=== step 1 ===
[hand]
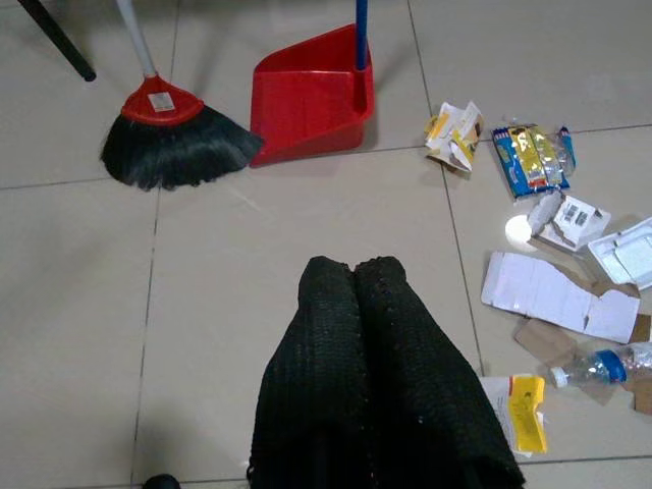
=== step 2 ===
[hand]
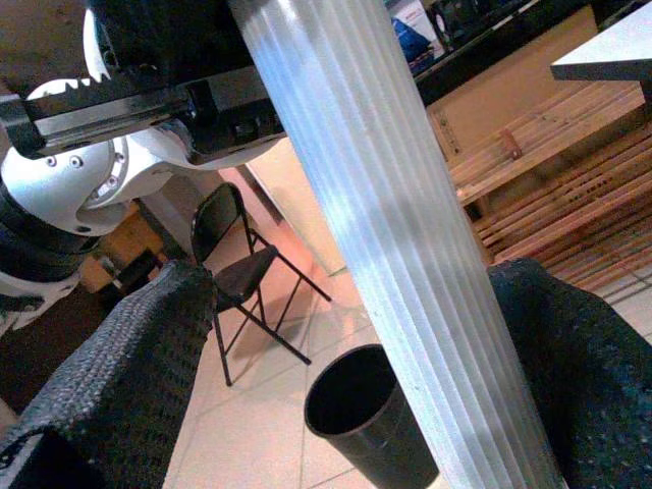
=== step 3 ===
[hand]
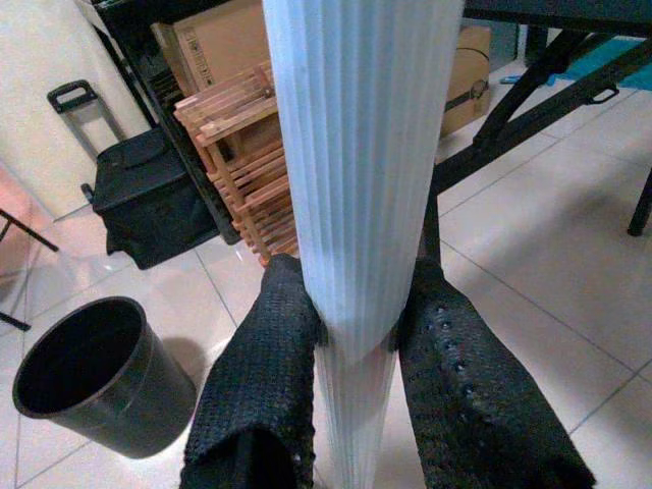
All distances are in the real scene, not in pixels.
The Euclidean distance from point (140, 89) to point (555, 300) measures 104.7 centimetres.
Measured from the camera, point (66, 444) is 93.5 centimetres away.
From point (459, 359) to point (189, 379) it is 97.9 centimetres.
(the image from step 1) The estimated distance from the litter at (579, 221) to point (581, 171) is 11.9 centimetres.
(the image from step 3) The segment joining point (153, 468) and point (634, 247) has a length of 111.3 centimetres.
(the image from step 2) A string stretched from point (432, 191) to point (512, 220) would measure 101.2 centimetres.
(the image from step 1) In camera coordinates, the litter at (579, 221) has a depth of 69.1 centimetres.
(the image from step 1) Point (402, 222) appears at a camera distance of 73.6 centimetres.
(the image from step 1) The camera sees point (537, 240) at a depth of 70.7 centimetres.
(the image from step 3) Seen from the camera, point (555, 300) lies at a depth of 84.1 centimetres.
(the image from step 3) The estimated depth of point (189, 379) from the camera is 93.2 centimetres.
